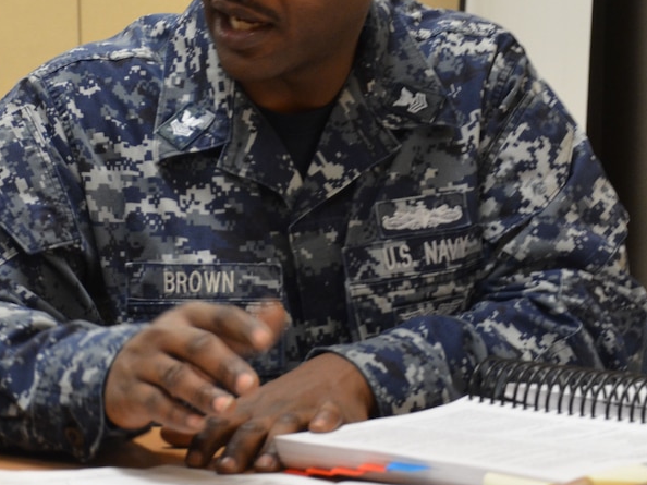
Which one is less deep in the scene, the black spiral binding at 631,397 or the camouflage jacket collar at 351,128? Reply in plain English.
The black spiral binding is the nearer one.
Does the navy digital camouflage uniform at 241,220 lie beyond 0.9 m of the camera?
yes
Point 390,222 is how far from the camera in meters? No need to be exact. Reply in plain English.
Roughly 1.5 m.
